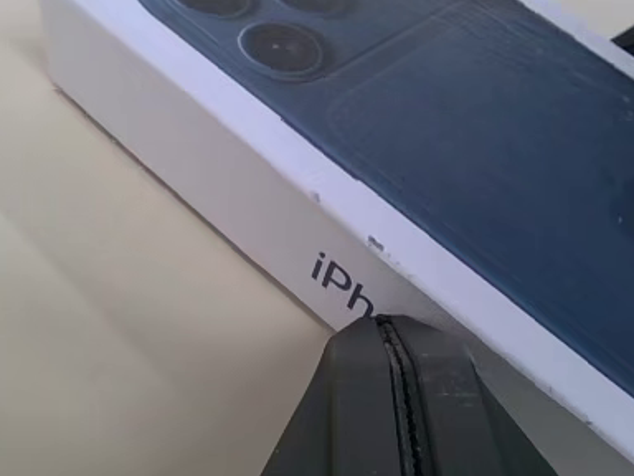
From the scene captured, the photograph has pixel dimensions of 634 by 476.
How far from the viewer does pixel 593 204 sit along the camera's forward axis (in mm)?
113

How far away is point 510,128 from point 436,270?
43mm

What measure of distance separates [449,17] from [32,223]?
0.094 m

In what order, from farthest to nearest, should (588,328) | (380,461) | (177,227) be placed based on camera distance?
(177,227), (588,328), (380,461)

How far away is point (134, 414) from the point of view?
0.099 m

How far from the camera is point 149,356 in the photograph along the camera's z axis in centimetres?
10.5

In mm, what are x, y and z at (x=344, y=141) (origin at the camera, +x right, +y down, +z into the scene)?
(4, -15, 106)

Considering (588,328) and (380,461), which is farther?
(588,328)

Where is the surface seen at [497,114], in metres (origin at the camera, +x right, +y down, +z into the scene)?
(0.034, -0.023, 0.123)

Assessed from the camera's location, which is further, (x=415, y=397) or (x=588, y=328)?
(x=588, y=328)

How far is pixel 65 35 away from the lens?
0.117m

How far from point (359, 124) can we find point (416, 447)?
0.200 ft

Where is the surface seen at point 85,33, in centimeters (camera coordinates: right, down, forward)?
(-4.0, -3.5, 11.4)

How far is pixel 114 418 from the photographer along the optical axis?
0.097 metres

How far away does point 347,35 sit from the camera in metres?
0.128

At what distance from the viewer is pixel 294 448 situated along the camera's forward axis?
0.067m

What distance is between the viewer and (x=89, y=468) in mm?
91

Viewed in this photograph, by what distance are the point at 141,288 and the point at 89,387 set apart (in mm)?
20

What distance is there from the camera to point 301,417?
0.071m

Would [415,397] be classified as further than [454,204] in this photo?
No

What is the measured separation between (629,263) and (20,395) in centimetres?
9.8

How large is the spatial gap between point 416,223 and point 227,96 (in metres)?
0.037

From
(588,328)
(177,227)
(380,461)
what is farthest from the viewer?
(177,227)
